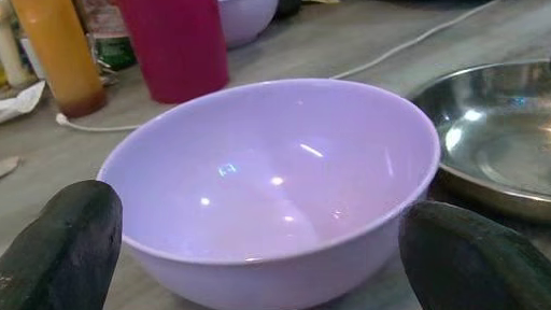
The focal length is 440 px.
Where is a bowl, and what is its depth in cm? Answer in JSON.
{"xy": [267, 192], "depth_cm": 25.0}
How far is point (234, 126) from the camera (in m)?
0.254
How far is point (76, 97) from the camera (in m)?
0.435
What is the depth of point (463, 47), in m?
0.402
